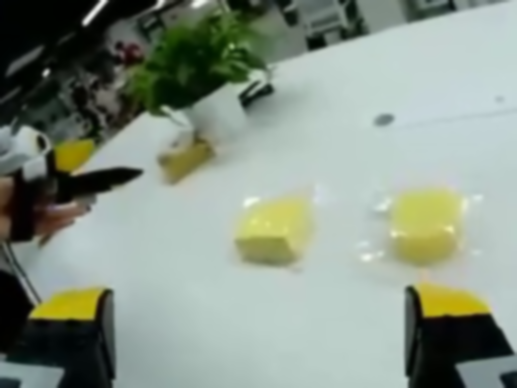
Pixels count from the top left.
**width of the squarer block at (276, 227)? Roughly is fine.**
Just about 10 cm.

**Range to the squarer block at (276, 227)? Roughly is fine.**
The depth is 41 cm.

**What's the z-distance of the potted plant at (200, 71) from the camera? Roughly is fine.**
78 cm, roughly.

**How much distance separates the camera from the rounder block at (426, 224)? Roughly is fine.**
Maybe 30 cm.

